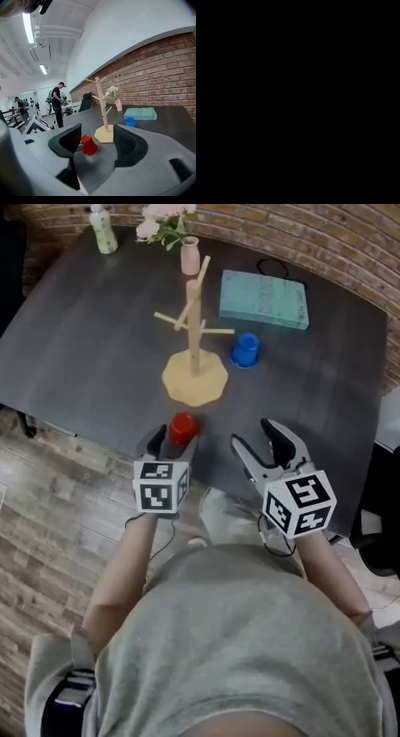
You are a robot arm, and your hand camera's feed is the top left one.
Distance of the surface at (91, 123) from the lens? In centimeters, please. About 48.5 cm.
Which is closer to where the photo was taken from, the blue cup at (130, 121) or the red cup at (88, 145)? The red cup.
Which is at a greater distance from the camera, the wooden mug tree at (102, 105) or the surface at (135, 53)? The surface at (135, 53).
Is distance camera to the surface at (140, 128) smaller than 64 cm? Yes.
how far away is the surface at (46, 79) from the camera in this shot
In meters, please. About 3.576 m.
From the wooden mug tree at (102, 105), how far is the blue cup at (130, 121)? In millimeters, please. About 180 mm.
